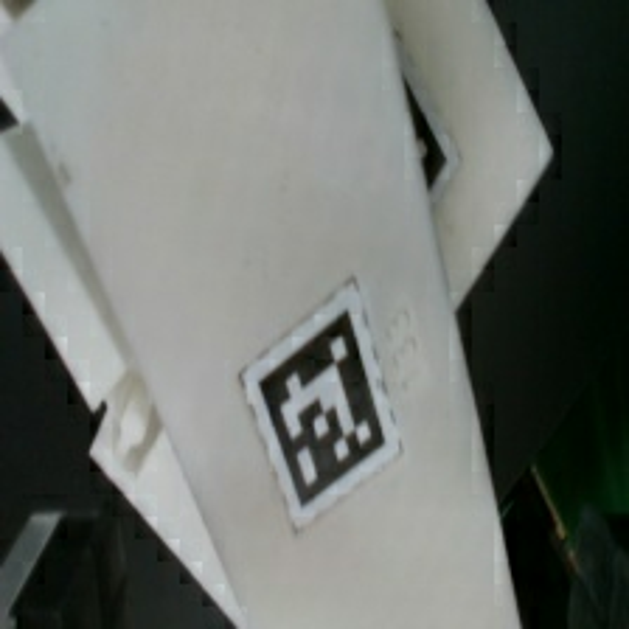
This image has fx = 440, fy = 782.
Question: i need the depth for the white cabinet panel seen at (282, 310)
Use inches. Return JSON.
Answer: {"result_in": 3.2}

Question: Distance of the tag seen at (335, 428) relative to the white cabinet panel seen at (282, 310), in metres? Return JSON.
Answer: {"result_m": 0.018}

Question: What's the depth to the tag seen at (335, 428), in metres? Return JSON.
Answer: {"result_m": 0.089}

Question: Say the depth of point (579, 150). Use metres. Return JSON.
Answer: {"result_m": 0.257}

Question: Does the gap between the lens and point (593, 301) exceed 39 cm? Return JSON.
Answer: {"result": false}

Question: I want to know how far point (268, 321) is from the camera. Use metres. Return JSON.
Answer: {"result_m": 0.082}

